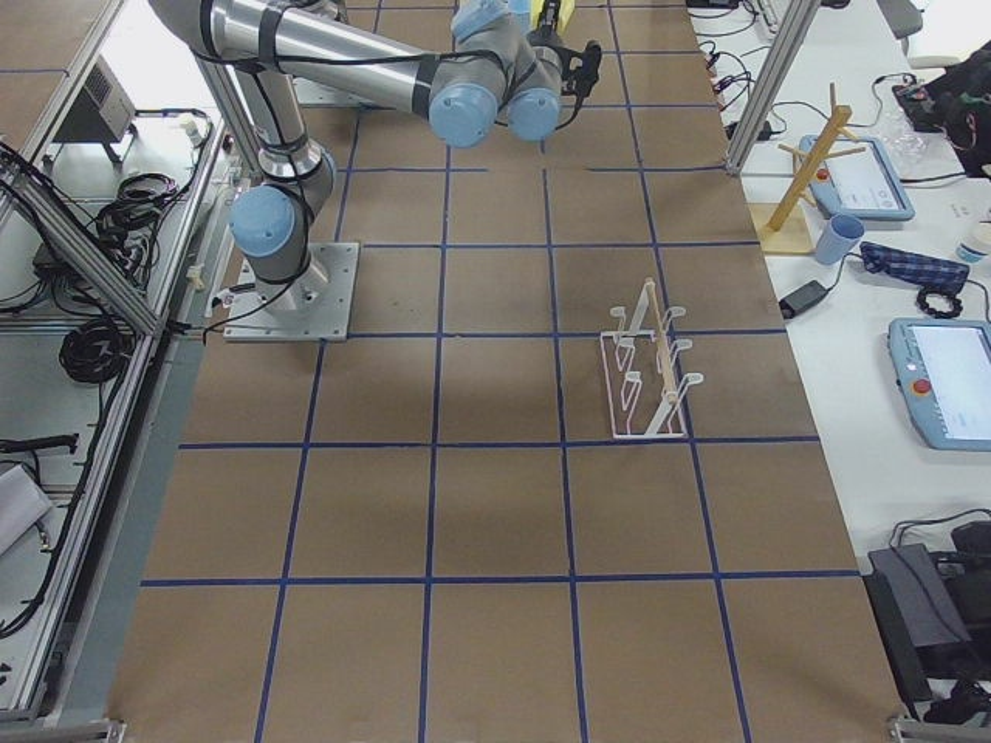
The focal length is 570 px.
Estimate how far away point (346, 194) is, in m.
1.384
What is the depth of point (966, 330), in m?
1.229
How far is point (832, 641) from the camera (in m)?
0.892
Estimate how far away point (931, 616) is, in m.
0.902
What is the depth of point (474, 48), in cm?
71.8
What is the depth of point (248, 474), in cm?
103.7
